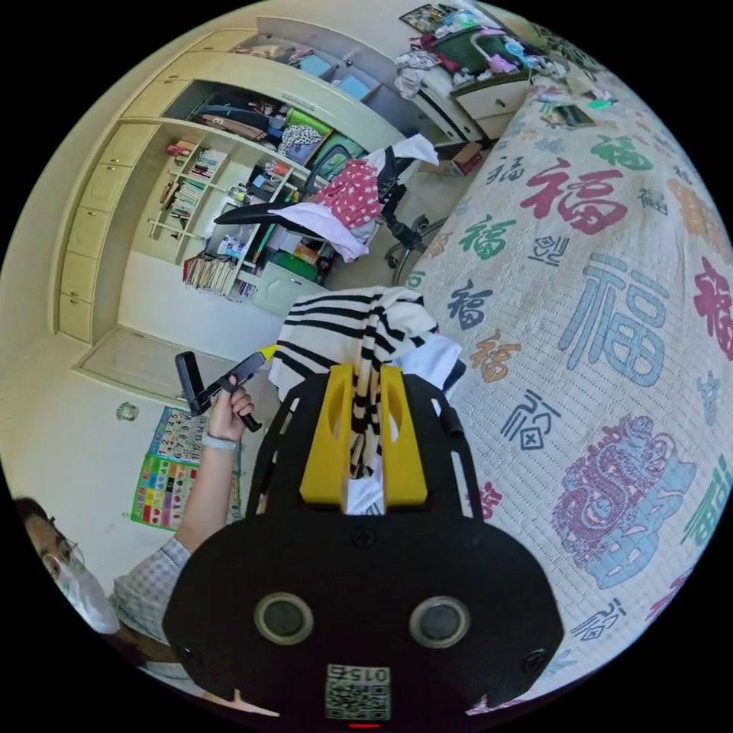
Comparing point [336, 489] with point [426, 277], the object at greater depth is point [426, 277].
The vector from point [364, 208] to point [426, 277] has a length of 48.1cm.
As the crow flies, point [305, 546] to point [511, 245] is 41.6cm.
